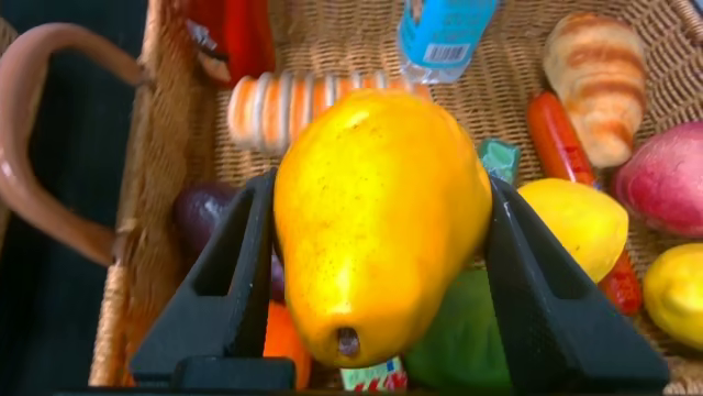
**Suppose one were moved onto the camera's line of sight to the other, both keeping their distances. Which of the large yellow fruit at pixel (381, 197) or the bumpy yellow fruit at pixel (584, 216) would do the blocking?**
the large yellow fruit

**Say someone nudges the bumpy yellow fruit at pixel (584, 216) straight away from the middle of the picture. Would it slide left or right?**
right

**If they were matching objects, which would take up fewer pixels in this wrist-camera shot, the large yellow fruit at pixel (381, 197) or the bumpy yellow fruit at pixel (584, 216)?**
the bumpy yellow fruit

**Which would be the incorrect pick if the instruction was 'take the one on the left in this view', the large yellow fruit at pixel (381, 197) or the bumpy yellow fruit at pixel (584, 216)?**
the bumpy yellow fruit

